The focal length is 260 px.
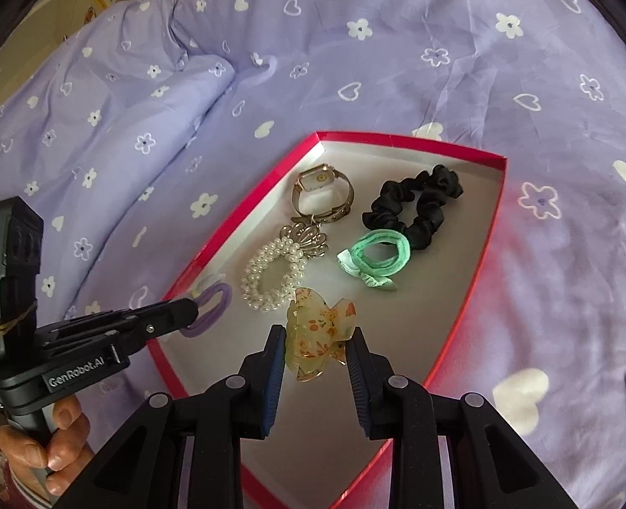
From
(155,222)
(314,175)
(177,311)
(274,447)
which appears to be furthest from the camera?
(155,222)

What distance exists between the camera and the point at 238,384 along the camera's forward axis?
0.245 ft

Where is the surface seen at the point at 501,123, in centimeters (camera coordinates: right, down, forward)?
(20.0, -14.3, 19.8)

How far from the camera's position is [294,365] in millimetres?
109

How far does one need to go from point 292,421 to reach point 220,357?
80 millimetres

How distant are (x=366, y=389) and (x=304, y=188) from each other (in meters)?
0.211

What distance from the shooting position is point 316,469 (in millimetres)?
113

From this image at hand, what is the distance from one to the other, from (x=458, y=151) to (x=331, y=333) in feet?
0.619

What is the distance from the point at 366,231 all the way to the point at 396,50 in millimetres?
314

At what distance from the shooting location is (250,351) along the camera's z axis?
0.584 feet

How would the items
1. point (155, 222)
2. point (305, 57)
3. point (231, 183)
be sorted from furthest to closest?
point (305, 57), point (155, 222), point (231, 183)

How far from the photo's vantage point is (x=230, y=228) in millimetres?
246

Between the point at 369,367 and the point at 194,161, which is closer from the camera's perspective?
the point at 369,367

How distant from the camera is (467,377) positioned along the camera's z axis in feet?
0.367

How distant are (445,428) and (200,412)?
0.075 metres

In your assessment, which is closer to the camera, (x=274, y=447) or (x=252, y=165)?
(x=274, y=447)

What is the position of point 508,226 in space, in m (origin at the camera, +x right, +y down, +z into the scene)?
(0.146, -0.023, 0.154)

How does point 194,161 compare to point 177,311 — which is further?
point 194,161

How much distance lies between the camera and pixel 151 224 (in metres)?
0.360

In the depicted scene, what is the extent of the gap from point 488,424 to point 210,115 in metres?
0.657

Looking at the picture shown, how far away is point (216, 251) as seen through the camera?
0.791 feet

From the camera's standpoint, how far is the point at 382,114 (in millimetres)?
283

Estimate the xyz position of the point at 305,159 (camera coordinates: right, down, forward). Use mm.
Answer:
(-9, -108, 282)
